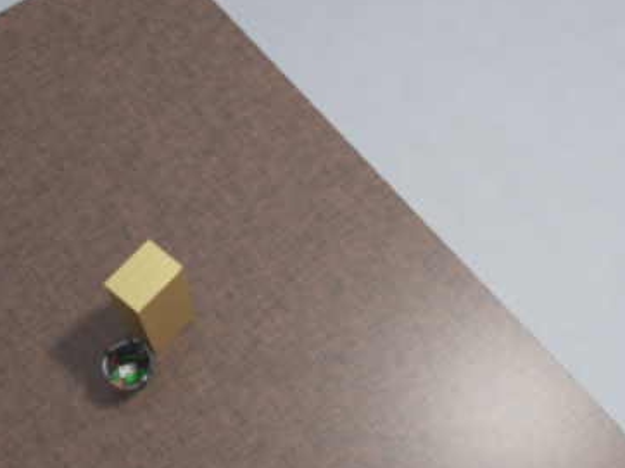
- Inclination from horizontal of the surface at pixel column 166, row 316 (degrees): 90°
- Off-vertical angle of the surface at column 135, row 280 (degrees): 90°
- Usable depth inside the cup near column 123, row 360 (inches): 2 inches
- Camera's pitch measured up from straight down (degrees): 27°
